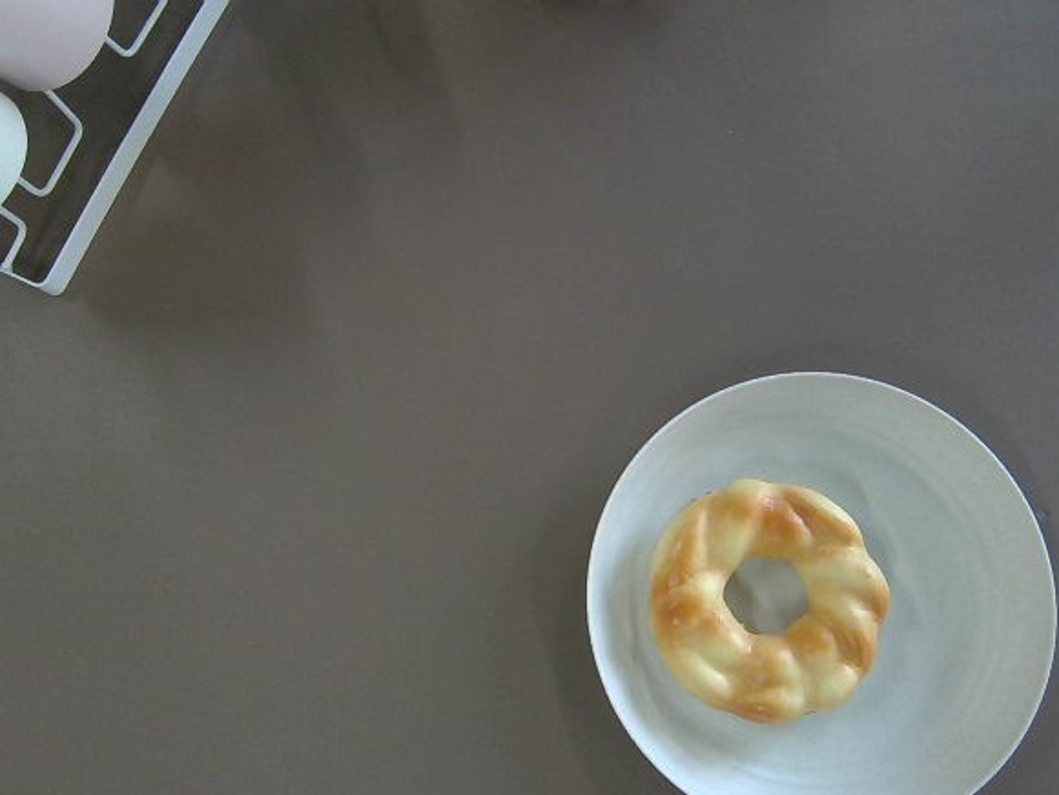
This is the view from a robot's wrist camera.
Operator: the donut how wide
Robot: 0.097 m
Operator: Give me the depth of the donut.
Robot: 0.354 m
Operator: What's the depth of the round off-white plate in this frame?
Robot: 0.364 m
